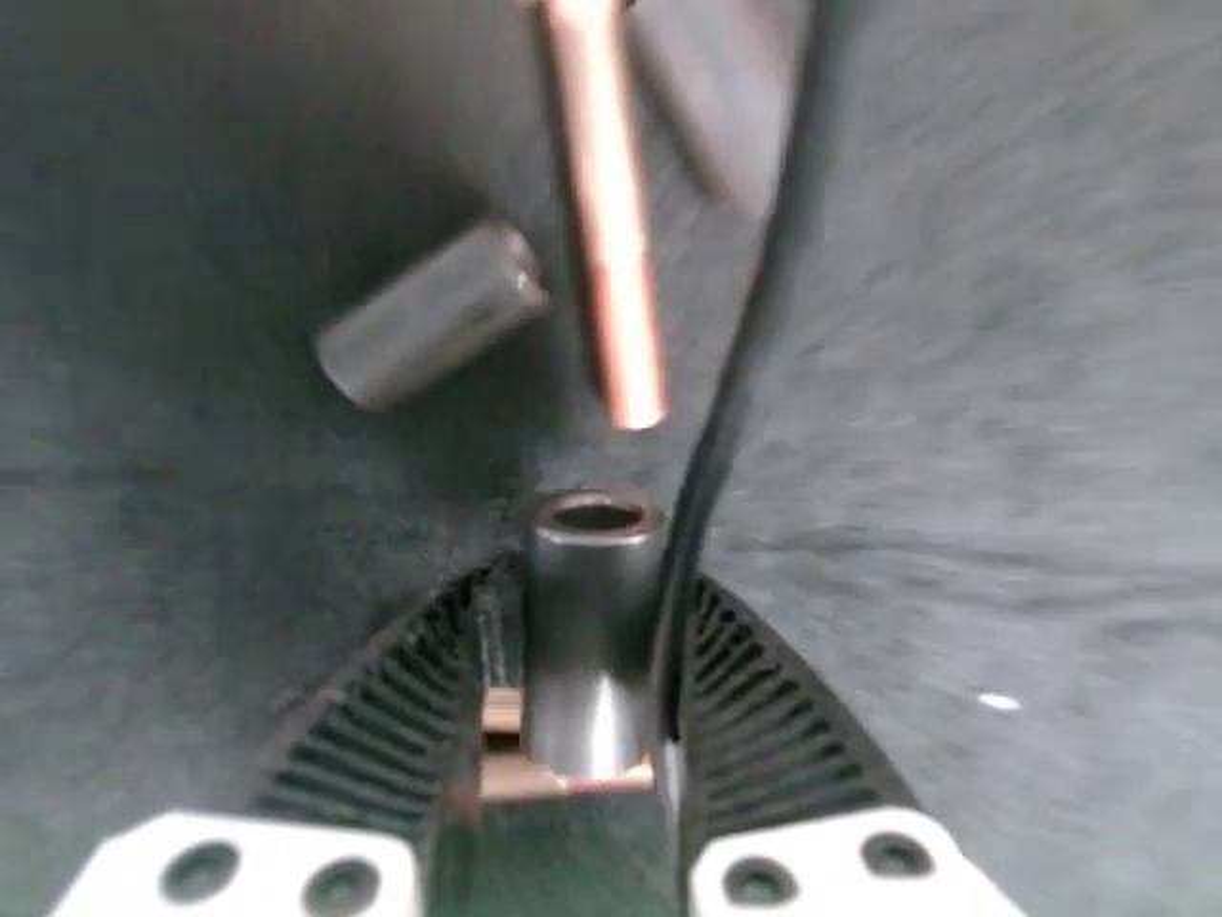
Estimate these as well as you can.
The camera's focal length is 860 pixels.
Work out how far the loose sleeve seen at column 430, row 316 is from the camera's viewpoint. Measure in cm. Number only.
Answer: 15.6
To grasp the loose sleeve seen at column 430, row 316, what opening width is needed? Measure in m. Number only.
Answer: 0.019
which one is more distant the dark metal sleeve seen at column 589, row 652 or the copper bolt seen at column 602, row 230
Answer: copper bolt
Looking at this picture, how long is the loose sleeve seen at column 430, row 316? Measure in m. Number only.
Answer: 0.044
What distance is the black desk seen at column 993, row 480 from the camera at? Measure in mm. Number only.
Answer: 162
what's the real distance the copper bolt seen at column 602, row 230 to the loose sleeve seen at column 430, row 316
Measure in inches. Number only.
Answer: 1.4
